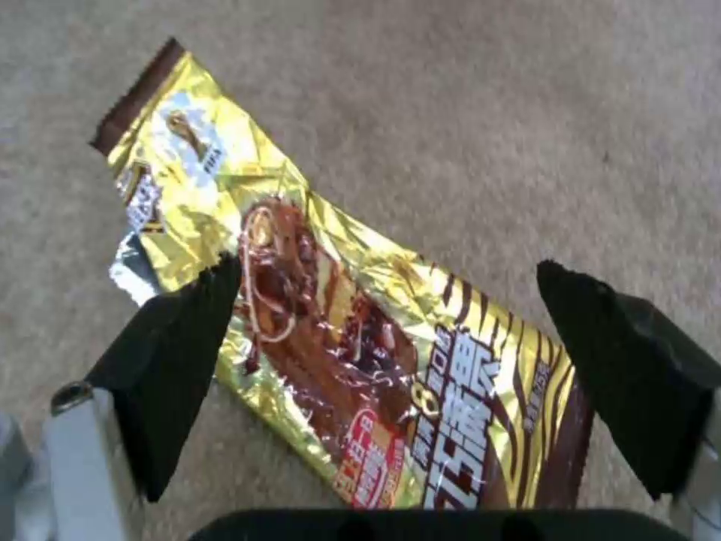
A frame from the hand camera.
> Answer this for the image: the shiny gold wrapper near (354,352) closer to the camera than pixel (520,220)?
Yep.
